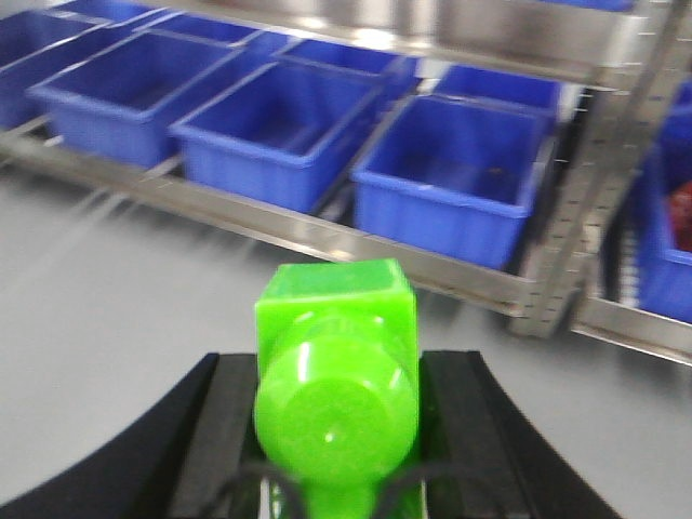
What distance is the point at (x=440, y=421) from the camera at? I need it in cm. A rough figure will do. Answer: Roughly 9 centimetres.
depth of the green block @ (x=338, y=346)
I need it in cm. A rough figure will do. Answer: Roughly 9 centimetres.
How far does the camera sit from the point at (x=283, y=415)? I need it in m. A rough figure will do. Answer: Roughly 0.09 metres.
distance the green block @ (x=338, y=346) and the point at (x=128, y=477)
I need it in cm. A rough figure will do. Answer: Roughly 4 centimetres.
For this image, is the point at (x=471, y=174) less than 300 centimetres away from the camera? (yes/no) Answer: Yes.
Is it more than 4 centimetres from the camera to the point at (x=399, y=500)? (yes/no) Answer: Yes.
